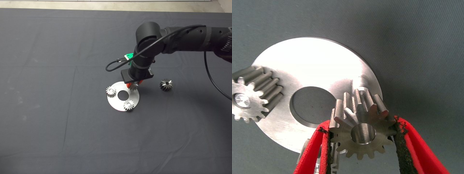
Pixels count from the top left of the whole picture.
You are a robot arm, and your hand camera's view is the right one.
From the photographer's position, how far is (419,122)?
0.154 meters

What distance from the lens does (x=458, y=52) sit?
0.122m

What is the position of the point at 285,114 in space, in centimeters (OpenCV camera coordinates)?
(-6.6, 3.0, 14.3)

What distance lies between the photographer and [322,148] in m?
0.072

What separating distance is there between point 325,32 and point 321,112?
0.081m

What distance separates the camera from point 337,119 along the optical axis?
0.260 feet

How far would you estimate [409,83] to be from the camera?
0.134 m

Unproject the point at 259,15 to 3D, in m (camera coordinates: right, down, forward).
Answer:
(-0.072, -0.056, 0.110)

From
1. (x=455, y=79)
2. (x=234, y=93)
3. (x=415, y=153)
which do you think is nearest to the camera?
(x=415, y=153)

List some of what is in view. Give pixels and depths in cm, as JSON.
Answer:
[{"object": "short peg", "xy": [361, 81], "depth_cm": 11.5}, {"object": "plate", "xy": [315, 68], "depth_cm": 12.1}]

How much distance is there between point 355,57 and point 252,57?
0.092 meters

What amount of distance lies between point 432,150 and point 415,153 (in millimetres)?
137

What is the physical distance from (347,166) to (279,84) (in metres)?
0.141

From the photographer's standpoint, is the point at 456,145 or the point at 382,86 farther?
the point at 456,145

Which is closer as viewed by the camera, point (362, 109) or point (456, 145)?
point (362, 109)

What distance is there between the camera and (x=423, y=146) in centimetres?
6.5

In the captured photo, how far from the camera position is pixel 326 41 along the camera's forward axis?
112 millimetres

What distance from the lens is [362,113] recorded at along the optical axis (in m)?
0.078
